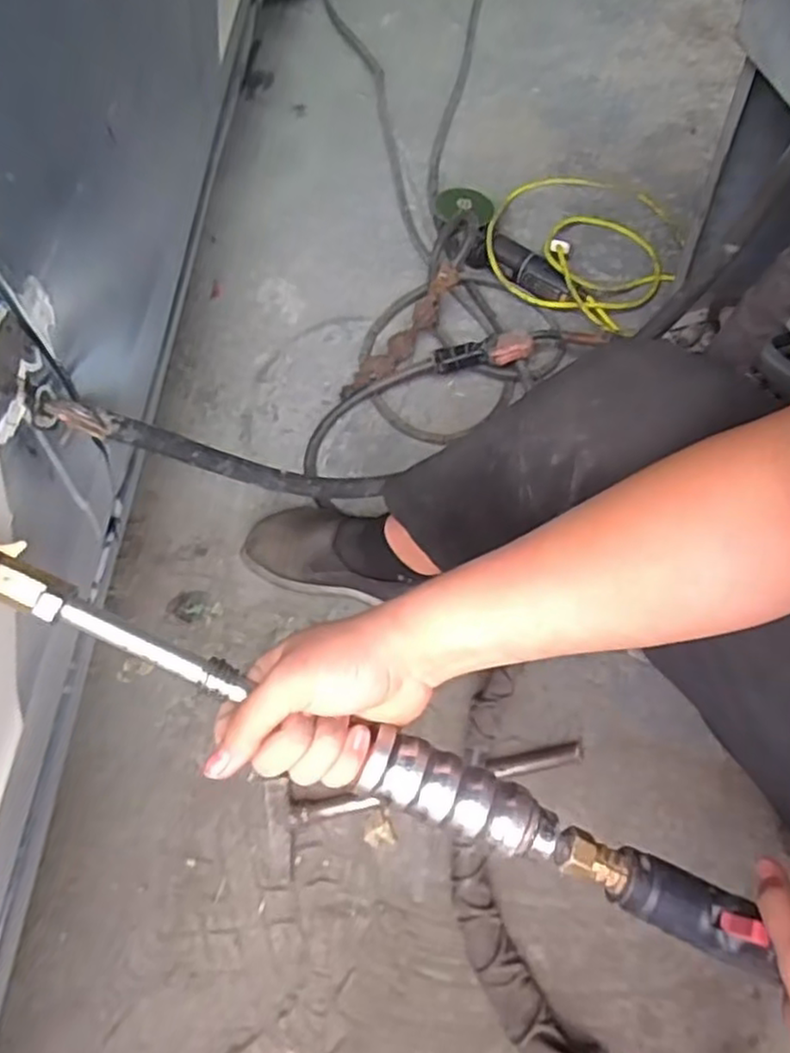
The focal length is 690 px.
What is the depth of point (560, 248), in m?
1.175
